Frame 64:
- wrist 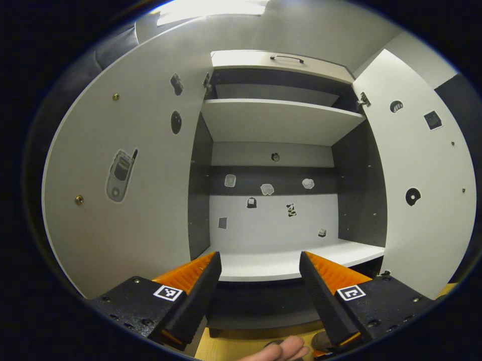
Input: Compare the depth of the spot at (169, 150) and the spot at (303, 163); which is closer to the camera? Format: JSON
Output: {"value": "spot at (169, 150)"}
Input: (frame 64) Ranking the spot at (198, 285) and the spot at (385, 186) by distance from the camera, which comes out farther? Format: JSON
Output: {"value": "spot at (385, 186)"}
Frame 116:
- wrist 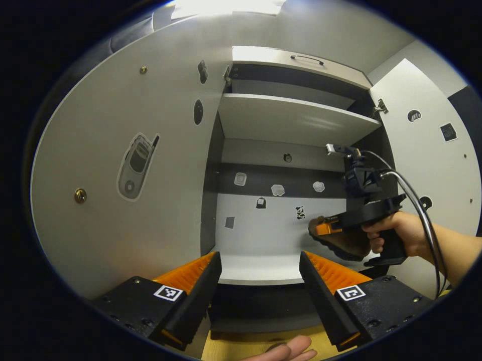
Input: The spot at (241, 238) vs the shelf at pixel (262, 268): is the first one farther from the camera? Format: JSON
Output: {"value": true}
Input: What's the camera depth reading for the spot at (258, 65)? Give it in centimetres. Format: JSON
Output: {"value_cm": 35.0}
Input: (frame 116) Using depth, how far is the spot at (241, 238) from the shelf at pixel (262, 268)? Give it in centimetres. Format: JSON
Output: {"value_cm": 20.1}
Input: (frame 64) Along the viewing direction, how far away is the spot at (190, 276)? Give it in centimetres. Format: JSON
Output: {"value_cm": 10.0}
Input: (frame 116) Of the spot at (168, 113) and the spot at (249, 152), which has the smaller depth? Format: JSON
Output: {"value": "spot at (168, 113)"}
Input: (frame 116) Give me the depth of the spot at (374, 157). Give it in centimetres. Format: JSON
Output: {"value_cm": 35.6}
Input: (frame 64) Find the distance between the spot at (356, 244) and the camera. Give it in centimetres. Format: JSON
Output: {"value_cm": 36.5}
